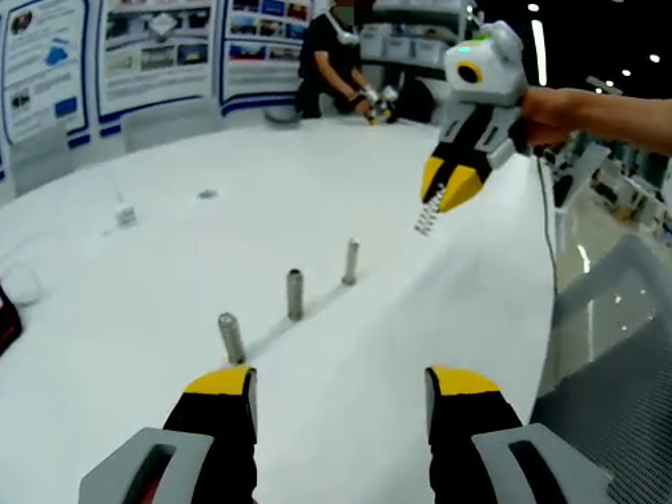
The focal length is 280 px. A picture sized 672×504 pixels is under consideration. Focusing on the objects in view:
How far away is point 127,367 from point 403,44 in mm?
2859

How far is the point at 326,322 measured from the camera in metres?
0.28

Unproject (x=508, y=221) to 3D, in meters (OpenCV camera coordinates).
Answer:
(0.370, -0.061, 0.520)

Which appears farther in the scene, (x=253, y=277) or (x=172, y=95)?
(x=172, y=95)

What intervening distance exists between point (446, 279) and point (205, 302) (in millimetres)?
293

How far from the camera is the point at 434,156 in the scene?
25.5cm

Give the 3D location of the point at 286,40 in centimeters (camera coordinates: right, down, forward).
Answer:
(-45.2, -191.4, 201.2)

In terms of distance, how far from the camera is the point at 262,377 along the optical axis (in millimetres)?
220

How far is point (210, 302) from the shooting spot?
283mm

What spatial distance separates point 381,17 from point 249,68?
4.649ft

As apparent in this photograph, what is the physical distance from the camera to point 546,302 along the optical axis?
1.032 feet

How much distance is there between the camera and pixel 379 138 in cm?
103.4

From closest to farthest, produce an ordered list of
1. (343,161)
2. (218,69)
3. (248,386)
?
(248,386)
(343,161)
(218,69)

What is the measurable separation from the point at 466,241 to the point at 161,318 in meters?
0.45

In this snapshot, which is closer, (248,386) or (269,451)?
(248,386)

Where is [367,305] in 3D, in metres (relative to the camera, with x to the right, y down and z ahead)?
(0.035, 0.058, 0.303)

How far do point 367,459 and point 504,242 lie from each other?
1.406ft

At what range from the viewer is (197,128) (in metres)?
0.94

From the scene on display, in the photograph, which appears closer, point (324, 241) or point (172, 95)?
point (324, 241)

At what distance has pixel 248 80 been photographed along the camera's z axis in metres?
1.99

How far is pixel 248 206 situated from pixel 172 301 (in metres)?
0.24

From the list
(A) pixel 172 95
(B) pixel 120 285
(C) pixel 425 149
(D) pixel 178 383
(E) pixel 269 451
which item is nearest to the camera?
(E) pixel 269 451

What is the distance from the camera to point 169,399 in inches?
7.19
